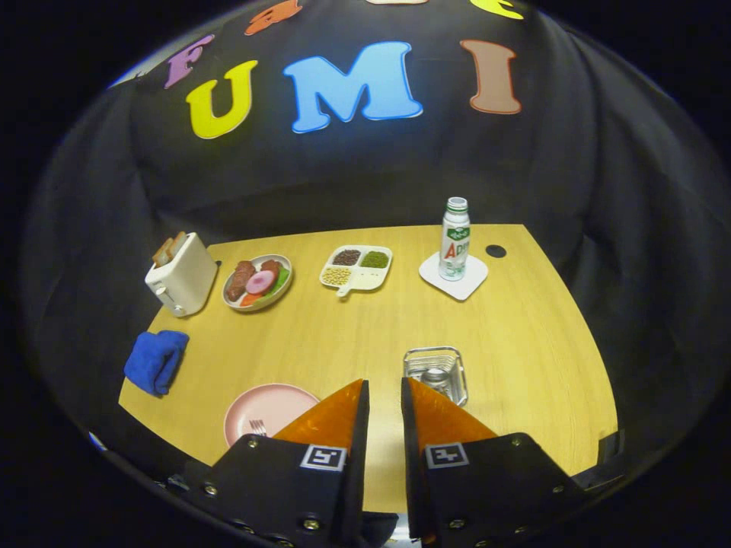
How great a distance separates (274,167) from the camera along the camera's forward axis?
2.235 ft

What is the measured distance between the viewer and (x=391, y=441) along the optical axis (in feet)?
0.93

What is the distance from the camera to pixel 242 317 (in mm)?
536

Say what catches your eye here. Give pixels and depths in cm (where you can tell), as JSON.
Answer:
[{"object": "round pink plate", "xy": [260, 407], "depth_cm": 34.2}, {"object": "wire cutlery holder", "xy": [436, 371]}, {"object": "yellow wooden table", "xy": [351, 335], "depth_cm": 45.9}]

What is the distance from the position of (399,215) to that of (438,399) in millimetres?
709

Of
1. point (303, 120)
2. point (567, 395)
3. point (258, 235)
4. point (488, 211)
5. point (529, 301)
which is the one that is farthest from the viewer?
point (258, 235)

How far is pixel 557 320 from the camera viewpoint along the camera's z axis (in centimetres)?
38.1

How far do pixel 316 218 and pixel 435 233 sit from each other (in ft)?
1.26

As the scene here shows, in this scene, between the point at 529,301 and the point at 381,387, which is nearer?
the point at 381,387

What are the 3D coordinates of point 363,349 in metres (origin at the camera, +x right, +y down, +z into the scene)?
(-0.005, 0.155, 0.427)

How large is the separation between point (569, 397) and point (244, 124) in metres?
1.09

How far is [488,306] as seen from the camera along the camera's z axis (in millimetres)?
451

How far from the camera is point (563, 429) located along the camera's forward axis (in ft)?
0.69

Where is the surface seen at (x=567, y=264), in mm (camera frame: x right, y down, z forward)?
(722, -50, 683)

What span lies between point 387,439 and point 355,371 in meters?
0.15

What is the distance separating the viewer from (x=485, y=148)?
56.1cm

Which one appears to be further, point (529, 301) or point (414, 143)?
point (414, 143)

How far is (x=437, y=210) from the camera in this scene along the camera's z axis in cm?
72.3
